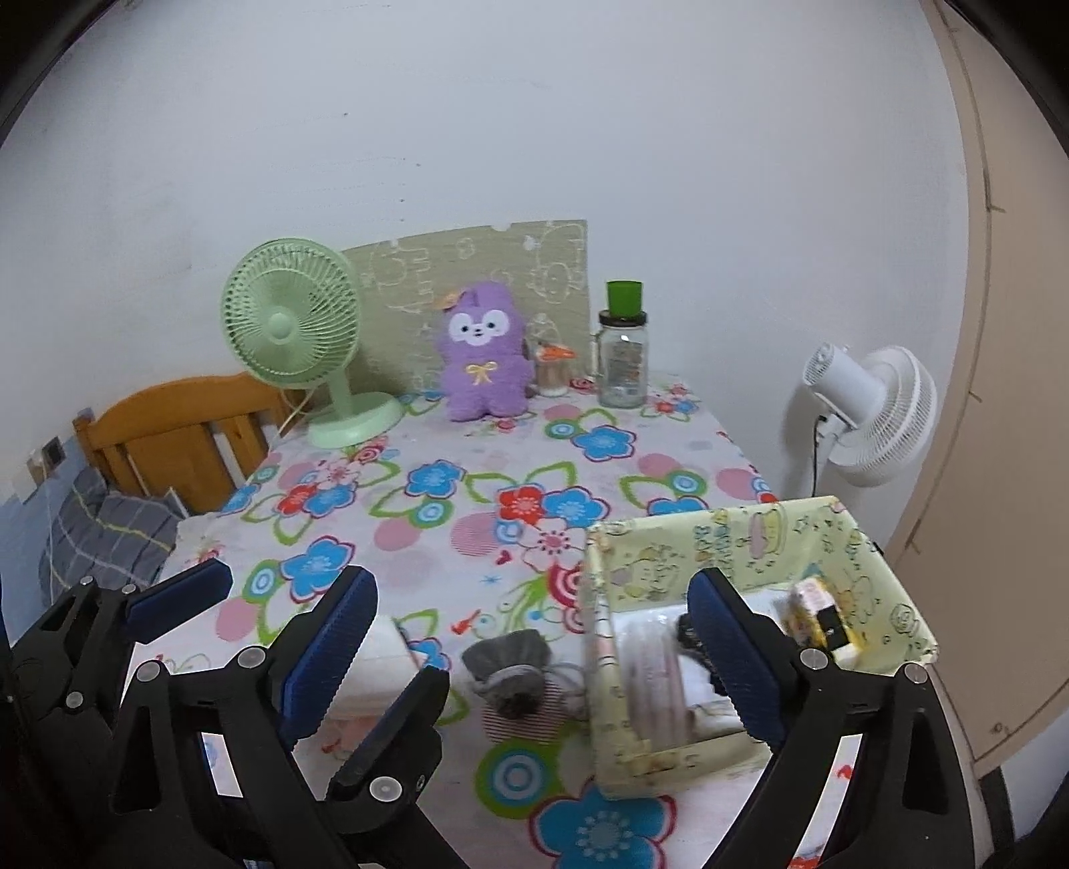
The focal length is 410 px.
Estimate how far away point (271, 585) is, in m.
0.35
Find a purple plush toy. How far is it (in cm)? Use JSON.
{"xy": [488, 375], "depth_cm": 59.1}
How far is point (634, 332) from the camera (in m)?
0.55
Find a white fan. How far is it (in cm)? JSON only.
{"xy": [881, 400], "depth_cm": 54.0}
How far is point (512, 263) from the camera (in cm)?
63.2
